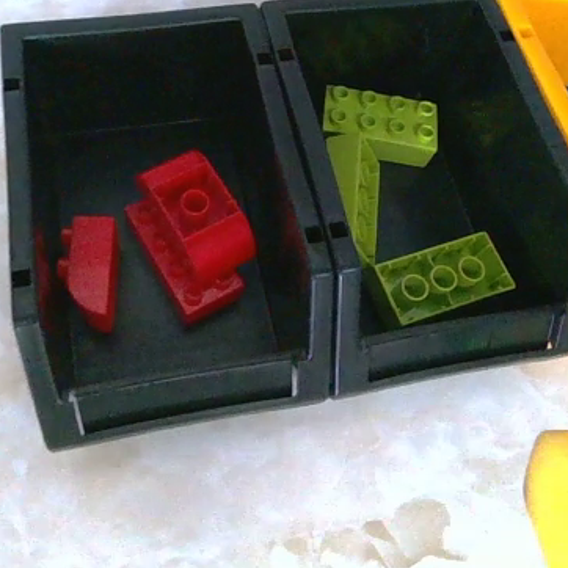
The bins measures 11.9 centimetres across.
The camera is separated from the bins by 25.2 centimetres.
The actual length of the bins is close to 18.1 centimetres.
